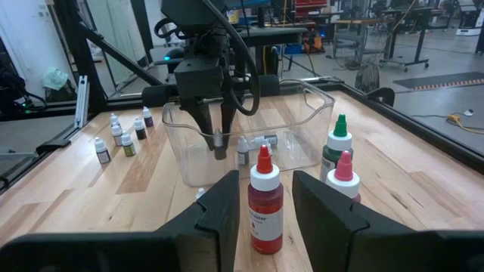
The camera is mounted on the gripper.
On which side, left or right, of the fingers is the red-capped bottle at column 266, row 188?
right
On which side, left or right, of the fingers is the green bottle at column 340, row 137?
right
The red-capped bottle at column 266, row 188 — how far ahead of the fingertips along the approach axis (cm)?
9cm.
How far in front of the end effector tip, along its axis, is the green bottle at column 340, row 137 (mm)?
Something like 168mm.
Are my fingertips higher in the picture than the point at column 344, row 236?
Yes.
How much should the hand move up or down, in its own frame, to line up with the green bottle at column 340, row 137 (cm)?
Move 4cm down.
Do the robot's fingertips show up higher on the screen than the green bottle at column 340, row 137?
No.
